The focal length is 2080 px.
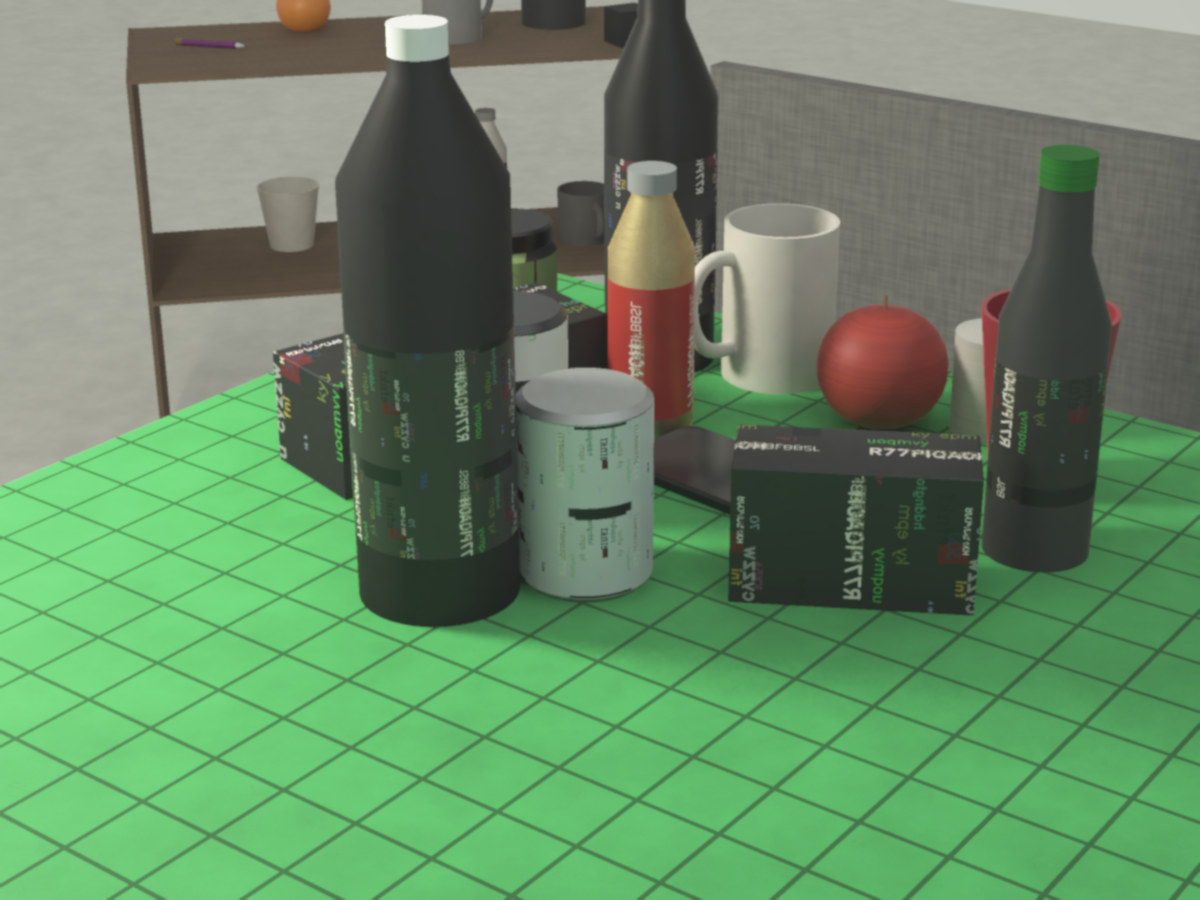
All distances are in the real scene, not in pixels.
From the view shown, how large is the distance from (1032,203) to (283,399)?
0.677 metres

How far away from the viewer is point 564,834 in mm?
924

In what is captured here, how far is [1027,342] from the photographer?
43.43 inches

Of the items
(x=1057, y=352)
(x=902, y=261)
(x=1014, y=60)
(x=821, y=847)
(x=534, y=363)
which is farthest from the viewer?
(x=1014, y=60)

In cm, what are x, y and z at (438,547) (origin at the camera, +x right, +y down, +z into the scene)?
(-8.4, 5.1, 107.9)

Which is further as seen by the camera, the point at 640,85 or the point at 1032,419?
the point at 640,85

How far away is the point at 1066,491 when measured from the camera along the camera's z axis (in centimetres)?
113.2

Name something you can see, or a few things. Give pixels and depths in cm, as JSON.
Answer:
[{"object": "bottle", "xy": [1050, 381], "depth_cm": 110.5}]

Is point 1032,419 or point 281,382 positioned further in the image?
point 281,382

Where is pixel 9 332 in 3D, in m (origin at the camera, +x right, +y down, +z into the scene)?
(-1.027, -0.204, 3.618)

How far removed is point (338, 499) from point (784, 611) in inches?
11.49

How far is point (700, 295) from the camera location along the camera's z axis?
140.4 centimetres

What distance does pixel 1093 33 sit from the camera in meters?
5.674

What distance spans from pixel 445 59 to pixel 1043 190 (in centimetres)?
32.1

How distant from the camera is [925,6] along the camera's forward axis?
19.682ft

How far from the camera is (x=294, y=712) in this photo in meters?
1.020

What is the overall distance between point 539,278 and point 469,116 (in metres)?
0.400

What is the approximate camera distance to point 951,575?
1098 mm
